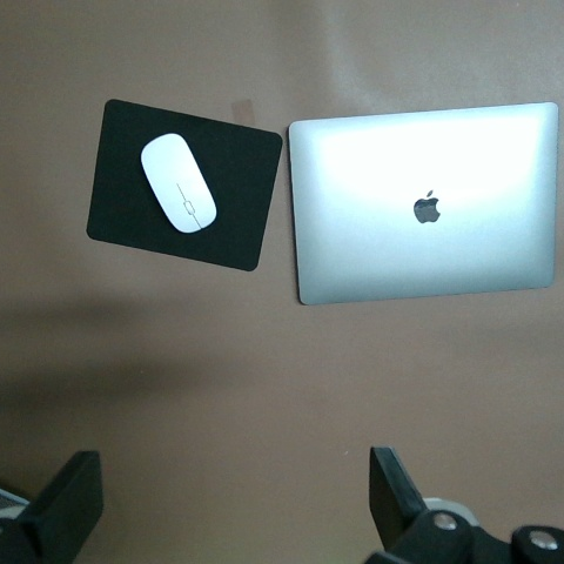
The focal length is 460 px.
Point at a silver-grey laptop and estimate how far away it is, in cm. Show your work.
Position in the image: (425, 202)
Edges: (294, 213), (555, 194)
Size in pixels = √((555 - 294)² + (213 - 194)²) = 262 px
Real size ≈ 30.2 cm
Depth = focal length · real size / size in pixels = 460 · 30.2 / 262 = 53.0 cm
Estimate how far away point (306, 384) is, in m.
0.569
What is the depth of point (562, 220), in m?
0.530
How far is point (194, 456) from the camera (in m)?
0.588
